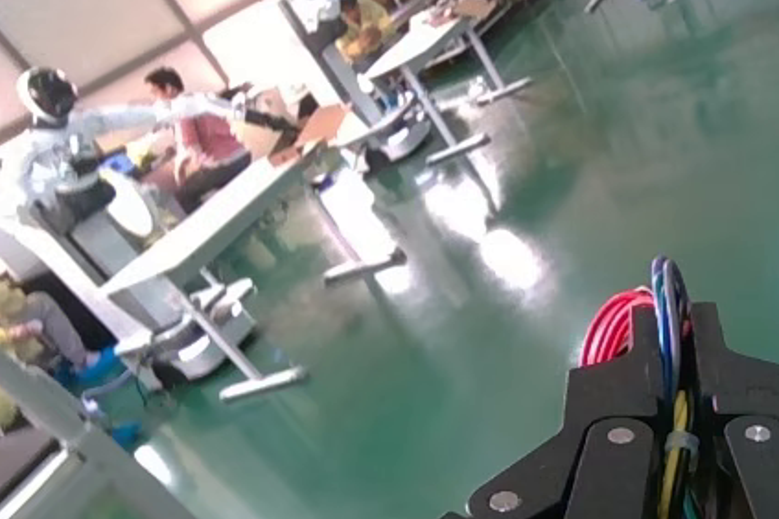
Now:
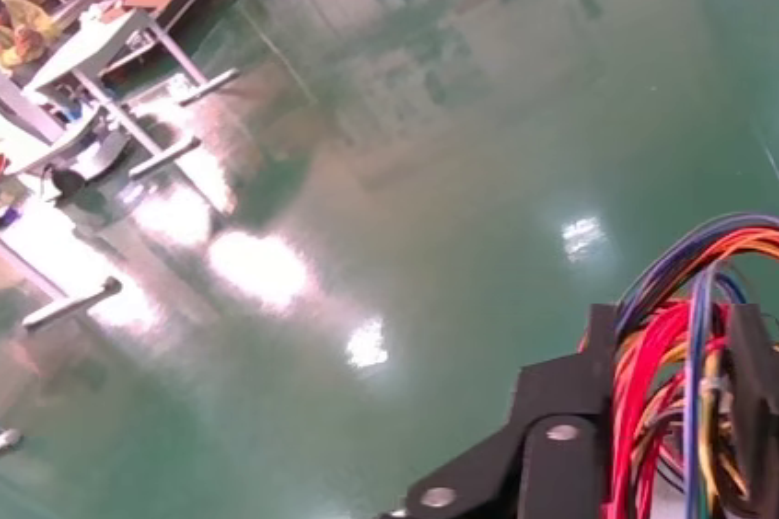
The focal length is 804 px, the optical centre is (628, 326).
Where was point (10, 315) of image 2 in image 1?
[312, 267]
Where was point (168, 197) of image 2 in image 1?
[455, 186]
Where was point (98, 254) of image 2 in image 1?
[387, 227]
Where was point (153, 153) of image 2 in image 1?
[449, 145]
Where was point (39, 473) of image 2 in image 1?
[309, 408]
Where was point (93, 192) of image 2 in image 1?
[393, 172]
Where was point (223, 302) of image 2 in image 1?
[480, 289]
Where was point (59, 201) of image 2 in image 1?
[366, 175]
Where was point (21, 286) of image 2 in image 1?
[323, 243]
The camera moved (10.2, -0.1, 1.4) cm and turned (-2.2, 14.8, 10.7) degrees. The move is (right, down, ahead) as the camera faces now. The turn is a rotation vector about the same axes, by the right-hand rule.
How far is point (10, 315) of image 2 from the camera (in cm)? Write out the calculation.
In image 1: (312, 267)
Lens distortion: too large to triangulate
Depth ≈ 374.7 cm
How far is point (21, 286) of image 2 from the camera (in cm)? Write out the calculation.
In image 1: (323, 243)
Lens distortion: too large to triangulate
Depth ≈ 394.5 cm
